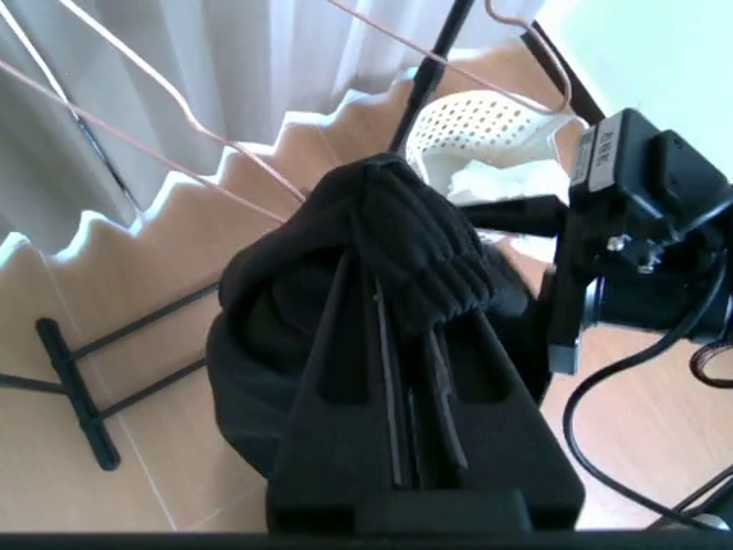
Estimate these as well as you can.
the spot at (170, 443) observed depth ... 120.1 cm
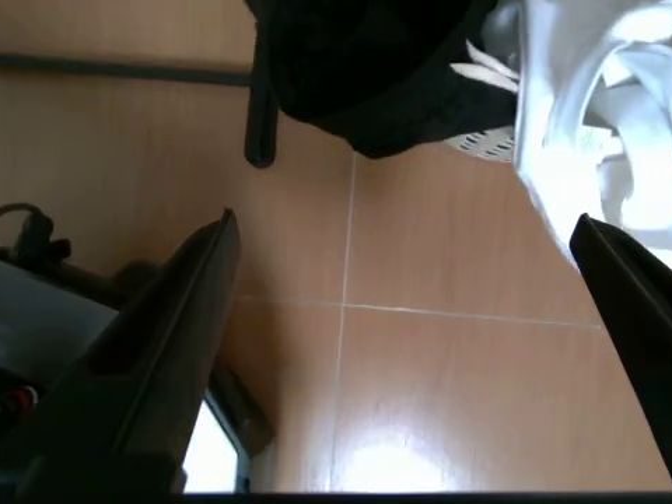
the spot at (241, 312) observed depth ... 71.4 cm
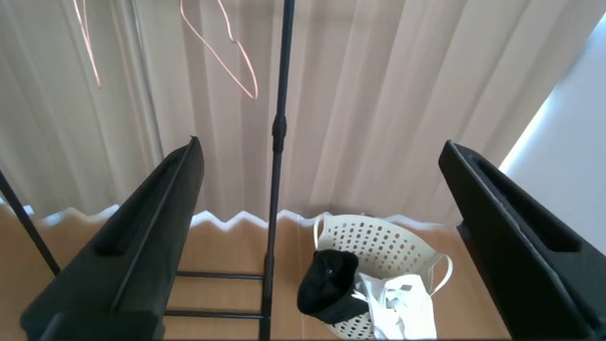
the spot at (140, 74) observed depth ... 101.9 cm
